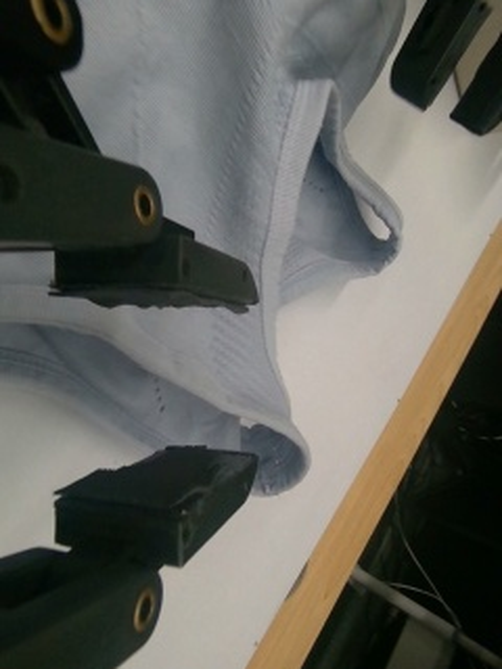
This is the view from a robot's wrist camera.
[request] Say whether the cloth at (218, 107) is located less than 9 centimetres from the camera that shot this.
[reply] no
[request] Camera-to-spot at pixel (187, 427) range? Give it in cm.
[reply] about 21.4 centimetres
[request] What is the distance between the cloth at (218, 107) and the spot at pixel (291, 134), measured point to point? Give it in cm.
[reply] about 3.3 centimetres
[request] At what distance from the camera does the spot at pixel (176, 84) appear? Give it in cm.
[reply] about 18.6 centimetres
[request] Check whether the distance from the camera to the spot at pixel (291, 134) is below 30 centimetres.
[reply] yes
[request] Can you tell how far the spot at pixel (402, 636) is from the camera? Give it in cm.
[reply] about 138.4 centimetres
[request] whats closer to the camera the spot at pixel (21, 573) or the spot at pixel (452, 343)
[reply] the spot at pixel (21, 573)
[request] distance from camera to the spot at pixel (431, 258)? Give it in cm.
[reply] about 36.6 centimetres
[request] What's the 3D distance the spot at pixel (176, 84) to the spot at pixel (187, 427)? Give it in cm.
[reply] about 14.9 centimetres
